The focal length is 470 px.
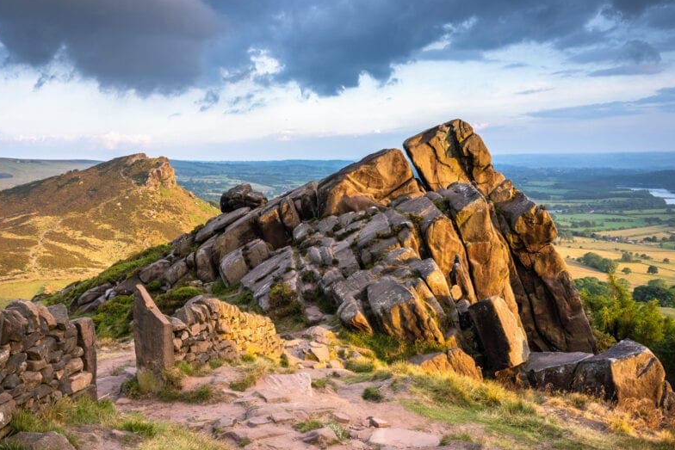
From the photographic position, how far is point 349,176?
36.5 m

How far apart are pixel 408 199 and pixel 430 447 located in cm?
2433

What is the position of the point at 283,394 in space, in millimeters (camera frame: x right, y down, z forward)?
(-1669, 5248, 14265)

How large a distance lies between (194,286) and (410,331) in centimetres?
1799

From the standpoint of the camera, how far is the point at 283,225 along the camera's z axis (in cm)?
3599

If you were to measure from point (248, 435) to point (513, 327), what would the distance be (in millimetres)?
15249

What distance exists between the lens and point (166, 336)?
1416cm

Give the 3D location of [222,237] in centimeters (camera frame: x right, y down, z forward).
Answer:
(-903, 97, 3630)

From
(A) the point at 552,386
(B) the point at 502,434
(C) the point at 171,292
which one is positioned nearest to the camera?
(B) the point at 502,434

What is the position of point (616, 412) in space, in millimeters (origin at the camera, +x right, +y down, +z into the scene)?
(9311, 6280, 15860)

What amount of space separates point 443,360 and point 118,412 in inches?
528

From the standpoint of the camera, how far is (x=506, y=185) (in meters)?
37.2

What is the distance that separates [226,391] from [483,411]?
7977mm

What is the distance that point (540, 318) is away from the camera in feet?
104

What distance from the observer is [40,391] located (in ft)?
30.4

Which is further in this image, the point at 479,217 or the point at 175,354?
the point at 479,217

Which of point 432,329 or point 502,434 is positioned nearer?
point 502,434

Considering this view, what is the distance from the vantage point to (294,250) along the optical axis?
31360mm

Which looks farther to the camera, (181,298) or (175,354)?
(181,298)

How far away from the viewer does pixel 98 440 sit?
8.79 m

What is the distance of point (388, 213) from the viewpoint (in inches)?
1230

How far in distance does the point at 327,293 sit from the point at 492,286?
1112 centimetres

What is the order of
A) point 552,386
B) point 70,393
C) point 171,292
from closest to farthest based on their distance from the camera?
point 70,393, point 552,386, point 171,292
